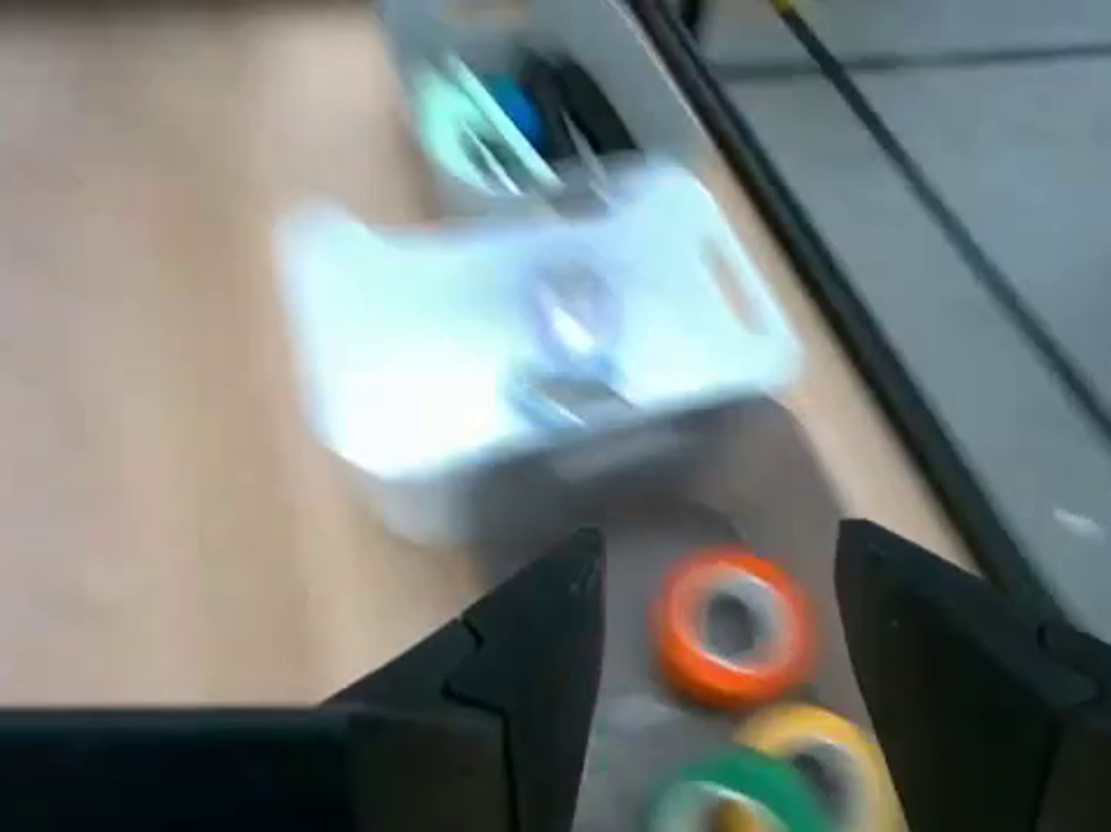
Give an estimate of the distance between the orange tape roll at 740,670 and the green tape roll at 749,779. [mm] It comes to 46 mm.
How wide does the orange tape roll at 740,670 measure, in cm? 6.4 cm wide.
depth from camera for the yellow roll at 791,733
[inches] Estimated at 11.3 in.
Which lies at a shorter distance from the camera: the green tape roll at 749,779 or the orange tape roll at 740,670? The nearer one is the green tape roll.
